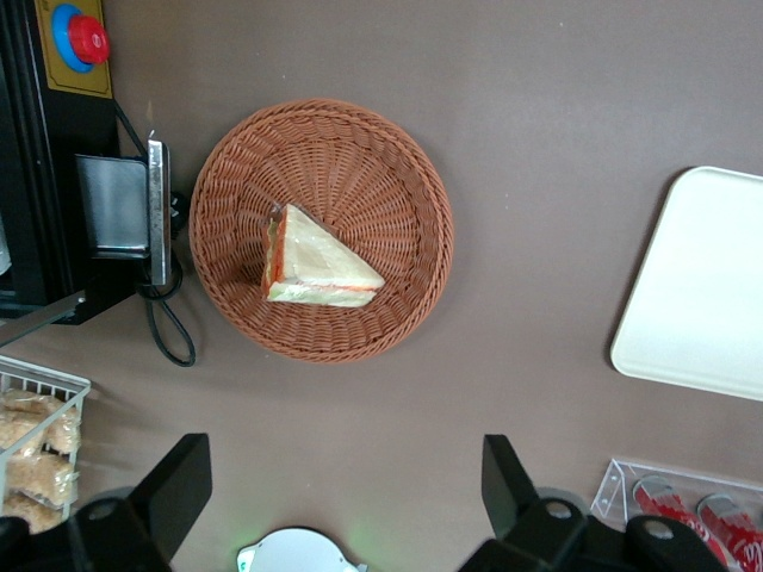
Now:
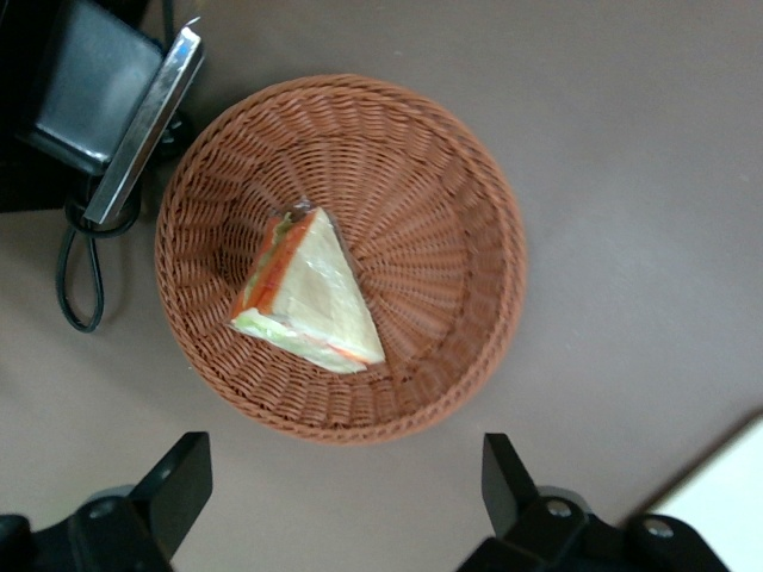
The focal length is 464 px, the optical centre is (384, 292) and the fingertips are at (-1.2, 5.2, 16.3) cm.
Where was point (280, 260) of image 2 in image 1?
[278, 248]
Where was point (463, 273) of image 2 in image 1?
[404, 196]
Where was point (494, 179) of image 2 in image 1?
[382, 125]
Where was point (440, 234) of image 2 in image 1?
[374, 178]
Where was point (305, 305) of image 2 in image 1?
[306, 266]
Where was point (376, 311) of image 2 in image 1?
[362, 252]
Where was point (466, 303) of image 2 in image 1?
[417, 215]
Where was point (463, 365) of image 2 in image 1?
[433, 256]
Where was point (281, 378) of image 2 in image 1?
[327, 329]
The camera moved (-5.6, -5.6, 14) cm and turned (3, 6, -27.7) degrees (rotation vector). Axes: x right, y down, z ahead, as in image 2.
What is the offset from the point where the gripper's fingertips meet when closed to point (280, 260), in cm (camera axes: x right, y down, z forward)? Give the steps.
Same point in image 1: (278, 248)
Lens distortion: small
Without the rotation = (278, 248) rotated by (-3, -6, 27.7) degrees = (256, 214)
Parallax in y = 214 - 260 = -46 px
Pixels from centre = 214 - 292 = -78 px
Depth = (focal length · move down - pixels from centre · move ahead) / parallax = (464 · (-5.6) - (-78) · 14) / (-46) = (-2598.4 - (-1092)) / (-46) = -1506.4 / (-46) = 32.7 cm
Right of the camera = (x - centre x) · depth / focal length = (280 - 384) · 32.7 / 464 = -7.3 cm
Down from the camera = (y - centre y) · depth / focal length = (260 - 292) · 32.7 / 464 = -2.3 cm
From the fingertips = (right, down, depth) - fingertips = (-7.3, -2.3, 32.7) - (-1.2, 5.2, 16.3) = (-6.1, -7.5, 16.4) cm
Would the fingertips close on that exact spot? no
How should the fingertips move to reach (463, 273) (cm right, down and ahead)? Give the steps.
Same point in image 1: (404, 196)
Lens distortion: small
Without the rotation = (404, 196) rotated by (-3, -6, 27.7) degrees = (393, 229)
Parallax in x = 393 - 463 = -70 px
Pixels from centre = 393 - 384 = 9 px
Depth = (focal length · move right - pixels from centre · move ahead) / parallax = (464 · (-5.6) - 9 · 14) / (-70) = (-2598.4 - 126) / (-70) = -2724.4 / (-70) = 38.9 cm
Right of the camera = (x - centre x) · depth / focal length = (463 - 384) · 38.9 / 464 = 6.6 cm
Down from the camera = (y - centre y) · depth / focal length = (273 - 292) · 38.9 / 464 = -1.6 cm
From the fingertips = (right, down, depth) - fingertips = (6.6, -1.6, 38.9) - (-1.2, 5.2, 16.3) = (7.8, -6.8, 22.6) cm
Would the fingertips close on that exact spot? no
